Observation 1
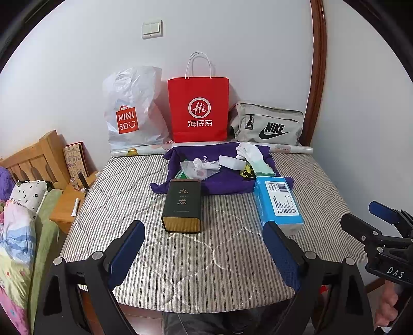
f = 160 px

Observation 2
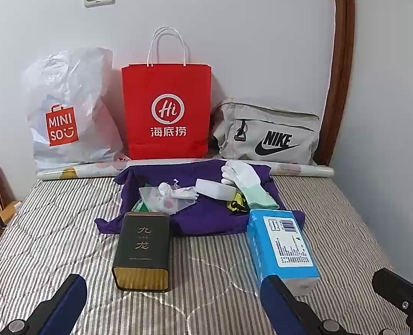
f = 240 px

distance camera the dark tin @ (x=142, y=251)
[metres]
roughly 0.303 metres

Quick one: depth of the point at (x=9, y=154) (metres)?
roughly 0.634 metres

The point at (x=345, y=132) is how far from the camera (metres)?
roughly 0.773 metres

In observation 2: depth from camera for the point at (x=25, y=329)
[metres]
roughly 0.048 metres

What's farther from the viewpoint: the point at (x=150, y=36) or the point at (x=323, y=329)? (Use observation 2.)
the point at (x=150, y=36)

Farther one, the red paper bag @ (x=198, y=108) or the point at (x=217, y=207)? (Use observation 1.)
the red paper bag @ (x=198, y=108)

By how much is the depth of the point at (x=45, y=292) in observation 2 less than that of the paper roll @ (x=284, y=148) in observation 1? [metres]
0.337 metres

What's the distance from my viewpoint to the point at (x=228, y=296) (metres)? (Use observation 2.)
roughly 0.319 metres

